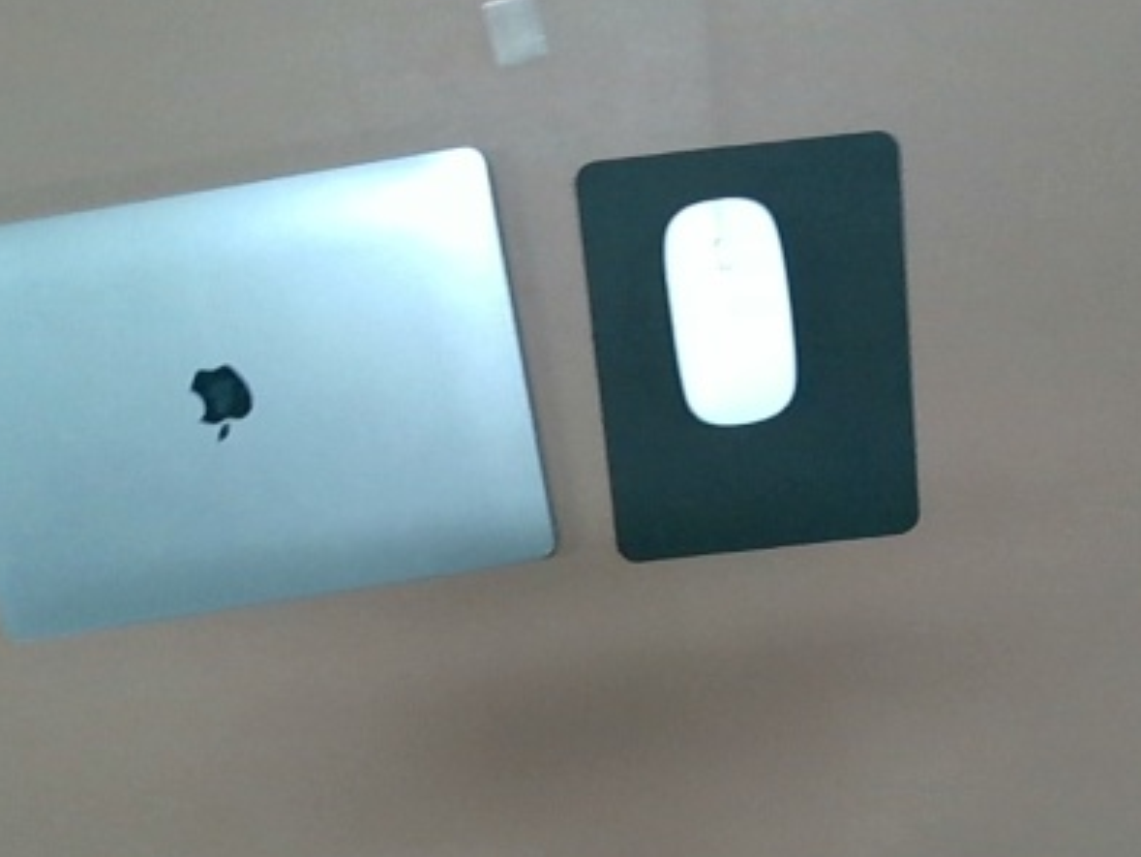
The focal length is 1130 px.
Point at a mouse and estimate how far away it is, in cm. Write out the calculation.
Pixel: (727, 262)
Edges: (715, 198), (745, 426)
Size in pixels = sqrt((745 - 715)^2 + (426 - 198)^2) = 230 px
Actual size: about 11.6 cm
Distance from the camera = focal length * actual size / size in pixels = 1130 * 11.6 / 230 = 57.0 cm
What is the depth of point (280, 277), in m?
0.559
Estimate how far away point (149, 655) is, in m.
0.615
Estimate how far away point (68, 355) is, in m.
0.566
